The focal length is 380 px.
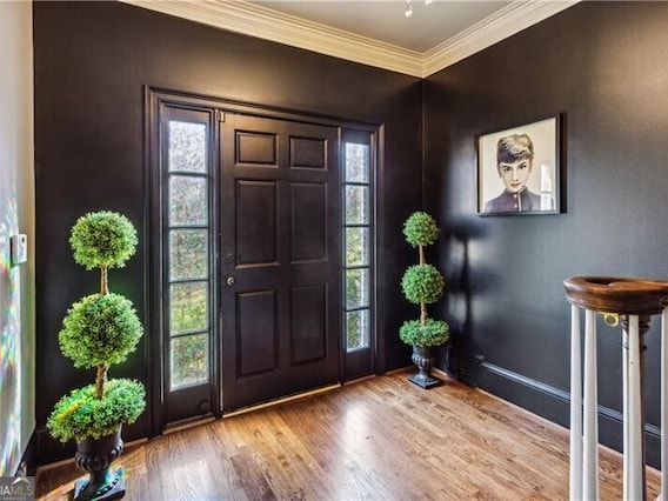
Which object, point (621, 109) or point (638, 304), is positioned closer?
point (638, 304)

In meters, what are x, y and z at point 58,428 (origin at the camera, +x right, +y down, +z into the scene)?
(-1.28, 0.83, 1.76)

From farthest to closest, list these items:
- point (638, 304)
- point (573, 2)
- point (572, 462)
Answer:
1. point (573, 2)
2. point (572, 462)
3. point (638, 304)

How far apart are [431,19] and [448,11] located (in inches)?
5.8

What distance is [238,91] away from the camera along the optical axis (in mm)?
2657

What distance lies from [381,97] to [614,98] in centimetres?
170

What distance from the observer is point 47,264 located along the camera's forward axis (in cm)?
214

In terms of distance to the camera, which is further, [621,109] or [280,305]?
[280,305]

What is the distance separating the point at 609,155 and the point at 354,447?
229 cm

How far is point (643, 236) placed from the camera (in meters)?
2.05

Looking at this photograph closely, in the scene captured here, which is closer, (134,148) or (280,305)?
(134,148)

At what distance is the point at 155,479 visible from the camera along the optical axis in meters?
2.00

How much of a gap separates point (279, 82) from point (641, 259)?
2579 millimetres

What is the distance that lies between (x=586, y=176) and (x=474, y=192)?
85 cm

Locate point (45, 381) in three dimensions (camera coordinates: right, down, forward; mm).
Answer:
(-1634, 742, 2146)

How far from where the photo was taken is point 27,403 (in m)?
2.02

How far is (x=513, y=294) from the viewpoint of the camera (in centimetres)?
278

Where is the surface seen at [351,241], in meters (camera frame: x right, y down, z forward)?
(0.15, -0.08, 3.21)

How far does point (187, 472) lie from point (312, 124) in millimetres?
2457

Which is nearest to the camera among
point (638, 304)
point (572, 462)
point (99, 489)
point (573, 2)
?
point (638, 304)

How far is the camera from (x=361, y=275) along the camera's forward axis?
10.7 feet

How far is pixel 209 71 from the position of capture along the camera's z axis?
2561 millimetres

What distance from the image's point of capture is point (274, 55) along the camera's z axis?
2791 millimetres
